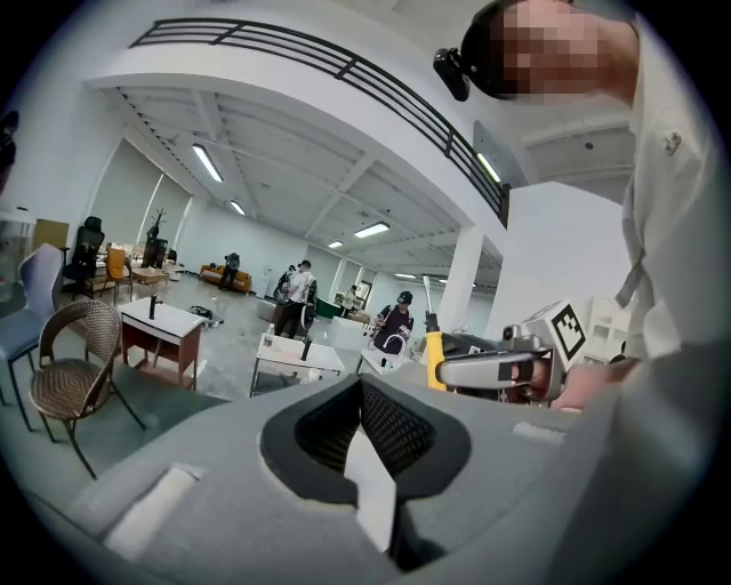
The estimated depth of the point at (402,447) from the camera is 62 mm.
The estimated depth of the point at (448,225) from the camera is 2577 mm.
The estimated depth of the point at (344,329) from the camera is 3962 mm.
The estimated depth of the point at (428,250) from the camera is 3829 mm.
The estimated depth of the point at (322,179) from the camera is 2361 mm.
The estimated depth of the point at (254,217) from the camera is 4463 mm.
